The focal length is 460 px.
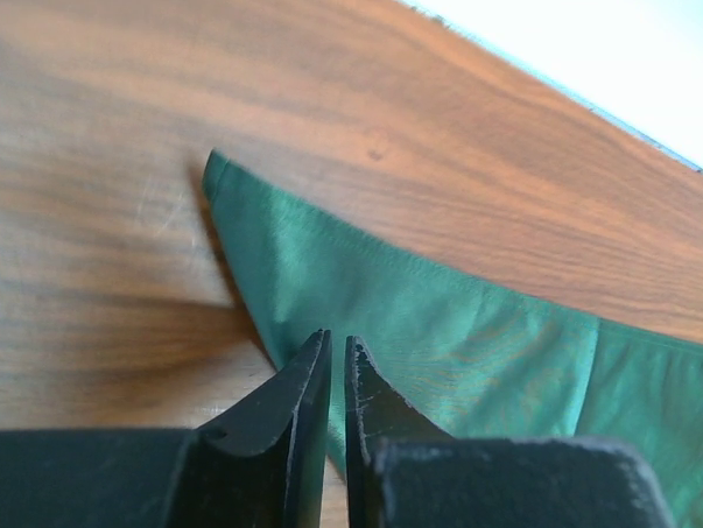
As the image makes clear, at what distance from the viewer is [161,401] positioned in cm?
14.7

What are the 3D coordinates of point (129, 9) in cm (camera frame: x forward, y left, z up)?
(13.1, 6.3, 7.2)

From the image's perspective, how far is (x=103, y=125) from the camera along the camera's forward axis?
0.429ft

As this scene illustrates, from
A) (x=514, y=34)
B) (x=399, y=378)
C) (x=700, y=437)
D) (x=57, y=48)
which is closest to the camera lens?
(x=57, y=48)

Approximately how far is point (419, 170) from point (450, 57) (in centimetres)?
4.9

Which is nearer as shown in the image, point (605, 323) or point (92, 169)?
point (92, 169)

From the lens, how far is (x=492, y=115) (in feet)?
0.66

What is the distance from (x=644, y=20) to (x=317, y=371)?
0.27 m

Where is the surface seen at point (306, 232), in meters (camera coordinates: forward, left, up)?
(0.162, 0.016, 0.011)

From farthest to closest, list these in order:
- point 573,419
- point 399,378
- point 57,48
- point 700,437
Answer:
point 700,437 > point 573,419 > point 399,378 > point 57,48

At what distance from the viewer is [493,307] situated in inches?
8.31

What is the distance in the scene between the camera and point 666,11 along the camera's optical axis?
0.814 ft

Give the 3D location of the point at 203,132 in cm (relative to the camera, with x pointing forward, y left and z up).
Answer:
(14.4, 4.6, 4.1)

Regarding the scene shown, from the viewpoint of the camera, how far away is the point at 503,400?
221 millimetres

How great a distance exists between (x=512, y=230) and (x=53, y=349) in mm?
187

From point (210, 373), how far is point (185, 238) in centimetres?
4.6

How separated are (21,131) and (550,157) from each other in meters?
0.21

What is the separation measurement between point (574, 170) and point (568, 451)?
0.755 ft

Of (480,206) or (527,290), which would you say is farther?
(527,290)

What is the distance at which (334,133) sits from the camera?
0.17 m

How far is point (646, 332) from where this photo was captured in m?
0.28

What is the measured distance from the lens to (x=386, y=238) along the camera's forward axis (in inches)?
7.12

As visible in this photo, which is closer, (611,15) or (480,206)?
(480,206)
